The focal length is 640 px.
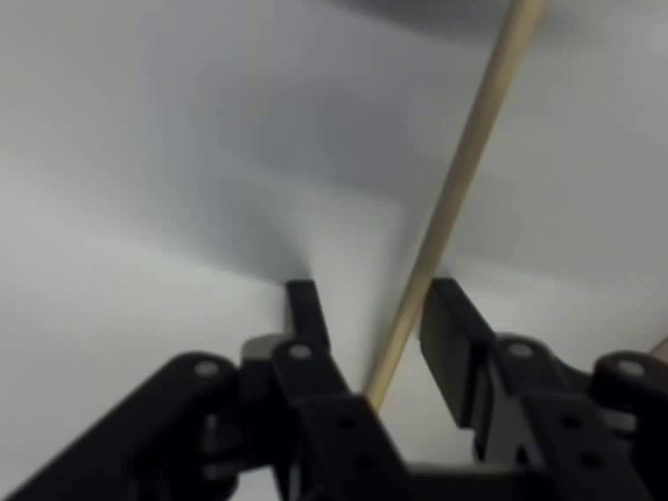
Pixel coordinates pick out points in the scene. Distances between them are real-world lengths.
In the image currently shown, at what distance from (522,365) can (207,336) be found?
8.7 cm

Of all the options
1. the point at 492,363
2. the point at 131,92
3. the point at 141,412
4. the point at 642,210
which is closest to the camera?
the point at 141,412

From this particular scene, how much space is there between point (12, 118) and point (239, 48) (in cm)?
5.8

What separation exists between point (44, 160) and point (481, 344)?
11.2 cm

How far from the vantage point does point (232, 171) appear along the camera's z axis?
0.159 metres

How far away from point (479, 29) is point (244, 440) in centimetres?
10.4

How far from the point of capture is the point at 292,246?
0.554 ft

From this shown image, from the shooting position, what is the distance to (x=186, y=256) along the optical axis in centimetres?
16.7

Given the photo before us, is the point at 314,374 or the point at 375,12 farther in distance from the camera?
the point at 375,12

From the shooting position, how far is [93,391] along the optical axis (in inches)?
7.19

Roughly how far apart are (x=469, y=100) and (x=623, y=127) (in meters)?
0.038

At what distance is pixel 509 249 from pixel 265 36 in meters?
0.083

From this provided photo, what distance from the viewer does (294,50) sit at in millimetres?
148

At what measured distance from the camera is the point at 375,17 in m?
0.147

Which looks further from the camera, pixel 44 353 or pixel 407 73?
pixel 44 353

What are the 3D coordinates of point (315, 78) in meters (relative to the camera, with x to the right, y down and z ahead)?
(-0.005, -0.041, 0.152)

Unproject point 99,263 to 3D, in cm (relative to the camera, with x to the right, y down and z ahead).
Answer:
(-6.3, 0.3, 16.6)

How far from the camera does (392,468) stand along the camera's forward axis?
0.089 metres

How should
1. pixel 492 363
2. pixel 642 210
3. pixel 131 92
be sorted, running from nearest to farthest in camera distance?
pixel 492 363
pixel 131 92
pixel 642 210

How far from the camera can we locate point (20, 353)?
0.576 ft

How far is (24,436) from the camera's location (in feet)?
0.616

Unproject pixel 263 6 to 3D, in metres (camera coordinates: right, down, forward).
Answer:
(-0.016, -0.055, 0.144)
